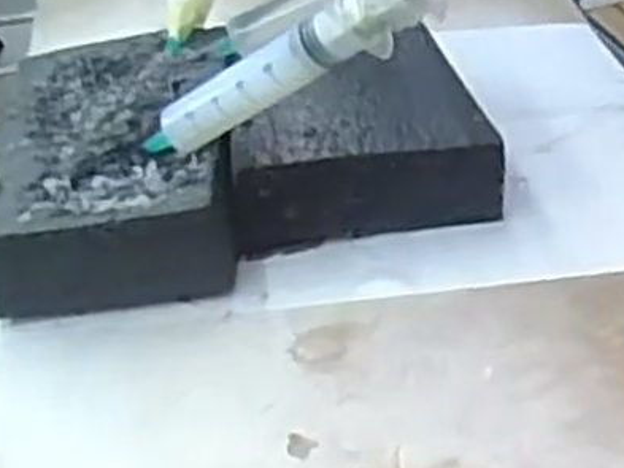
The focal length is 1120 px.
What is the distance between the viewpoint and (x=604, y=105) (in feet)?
1.397

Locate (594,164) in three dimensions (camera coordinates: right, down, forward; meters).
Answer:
(0.101, -0.025, 0.394)

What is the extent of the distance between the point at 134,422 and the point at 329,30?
12.3 cm

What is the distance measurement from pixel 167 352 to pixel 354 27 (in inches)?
4.42

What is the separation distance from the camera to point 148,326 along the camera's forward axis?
35.3 cm

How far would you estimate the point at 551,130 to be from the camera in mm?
414

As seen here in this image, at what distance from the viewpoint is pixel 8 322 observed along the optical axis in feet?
1.173

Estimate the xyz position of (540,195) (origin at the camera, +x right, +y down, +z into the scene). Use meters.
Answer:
(0.079, -0.013, 0.382)

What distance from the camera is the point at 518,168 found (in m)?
0.393

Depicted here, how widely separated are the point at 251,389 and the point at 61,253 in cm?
7.2

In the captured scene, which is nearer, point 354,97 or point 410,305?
point 410,305

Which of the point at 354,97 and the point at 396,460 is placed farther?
the point at 354,97

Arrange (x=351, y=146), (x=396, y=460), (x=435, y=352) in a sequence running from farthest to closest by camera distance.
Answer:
(x=351, y=146), (x=435, y=352), (x=396, y=460)

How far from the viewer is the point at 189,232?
1.119ft

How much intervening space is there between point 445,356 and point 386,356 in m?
0.017

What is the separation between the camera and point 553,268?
35.2 centimetres

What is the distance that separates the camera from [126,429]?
318 mm

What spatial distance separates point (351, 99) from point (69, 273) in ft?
0.360

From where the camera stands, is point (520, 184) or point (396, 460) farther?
point (520, 184)

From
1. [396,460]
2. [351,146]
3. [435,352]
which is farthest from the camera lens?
[351,146]

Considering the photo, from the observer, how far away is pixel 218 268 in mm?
352

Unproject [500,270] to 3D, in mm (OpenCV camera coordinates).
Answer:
(60, 12, 355)

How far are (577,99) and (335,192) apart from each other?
0.126 metres
